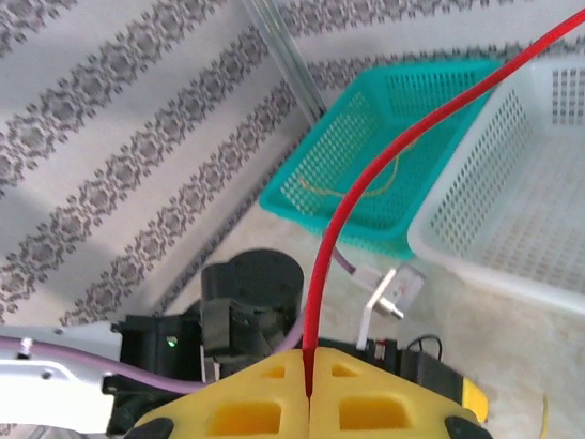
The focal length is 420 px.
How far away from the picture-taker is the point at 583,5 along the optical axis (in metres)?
0.52

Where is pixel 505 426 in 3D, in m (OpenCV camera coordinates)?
(0.204, 0.198, 0.398)

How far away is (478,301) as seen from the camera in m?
0.49

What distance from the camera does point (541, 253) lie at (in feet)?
1.59

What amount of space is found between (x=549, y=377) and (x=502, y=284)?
11.5 centimetres

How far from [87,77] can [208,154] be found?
254 mm

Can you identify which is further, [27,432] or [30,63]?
[27,432]

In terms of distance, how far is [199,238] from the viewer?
0.86 meters

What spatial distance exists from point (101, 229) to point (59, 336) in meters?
0.46

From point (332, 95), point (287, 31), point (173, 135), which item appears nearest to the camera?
point (173, 135)

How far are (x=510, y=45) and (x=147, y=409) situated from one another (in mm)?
665

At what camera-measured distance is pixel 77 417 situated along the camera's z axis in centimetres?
27.9

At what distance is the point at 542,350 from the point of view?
0.42 meters

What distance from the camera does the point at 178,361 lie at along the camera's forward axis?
0.31m

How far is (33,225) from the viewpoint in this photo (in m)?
0.65

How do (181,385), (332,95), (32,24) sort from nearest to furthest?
(181,385), (32,24), (332,95)

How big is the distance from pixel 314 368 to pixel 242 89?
0.84 m

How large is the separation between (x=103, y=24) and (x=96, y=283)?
0.43 metres

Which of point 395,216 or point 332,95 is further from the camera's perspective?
point 332,95

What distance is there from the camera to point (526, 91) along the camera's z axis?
0.57 metres

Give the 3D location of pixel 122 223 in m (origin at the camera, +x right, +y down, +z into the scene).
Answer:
(-0.299, 0.006, 0.746)

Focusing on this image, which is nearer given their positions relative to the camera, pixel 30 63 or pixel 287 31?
pixel 30 63

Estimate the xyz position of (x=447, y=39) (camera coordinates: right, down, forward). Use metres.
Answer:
(0.252, -0.293, 0.670)
